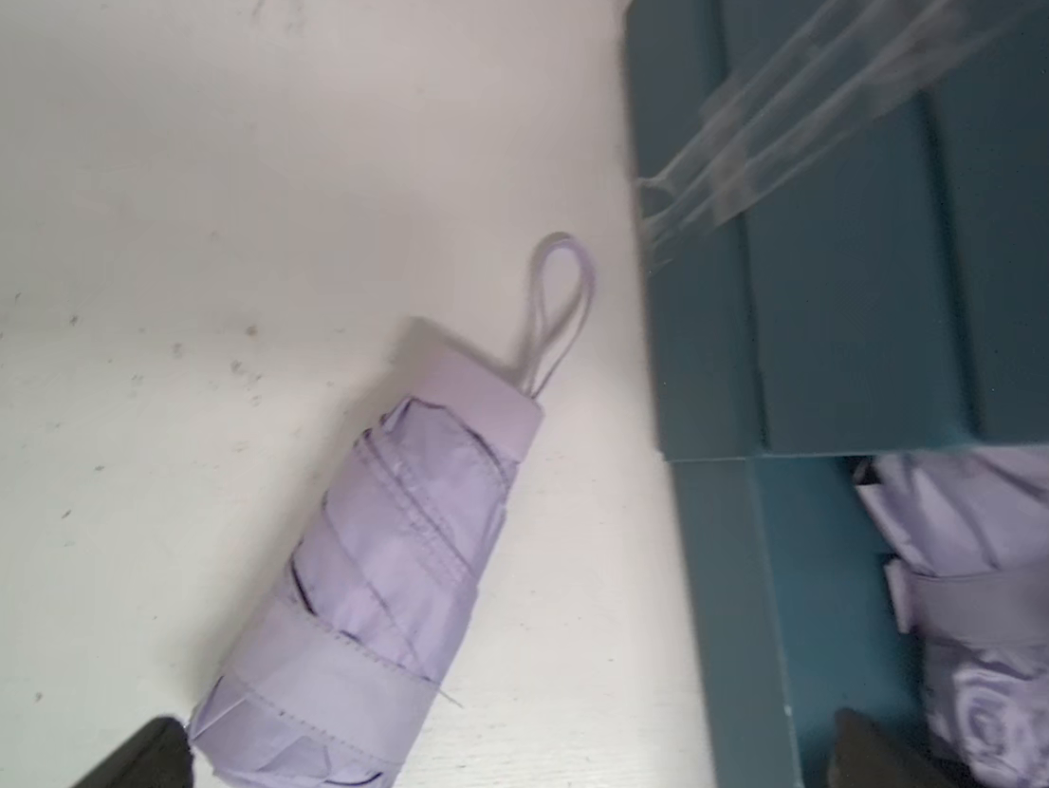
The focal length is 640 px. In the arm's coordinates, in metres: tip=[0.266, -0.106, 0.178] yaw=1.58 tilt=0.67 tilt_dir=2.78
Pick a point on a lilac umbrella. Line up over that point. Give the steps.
Lilac umbrella: at (306, 724)
Going straight down, the gripper lands at: (415, 600)
Error right in the image ≈ -0.035 m
Error up in the image ≈ -0.036 m
Image right, in the arm's axes = (cos(yaw), sin(yaw)) = (cos(1.58), sin(1.58)) = (-0.009, 1.000)
Image up, in the arm's axes = (-sin(yaw), cos(yaw)) = (-1.000, -0.009)
Move = error right · image right + error up · image up = -0.035 · (-0.009, 1.000) + (-0.036) · (-1.000, -0.009) = (0.036, -0.035) m
Target = tip + move = (0.266, -0.106) + (0.036, -0.035) = (0.302, -0.141) m
Length of the move = √(0.036² + (-0.035)²) = 0.050 m
Lined up already (within 0.02 m)? 0.050 ≥ 0.02, so no
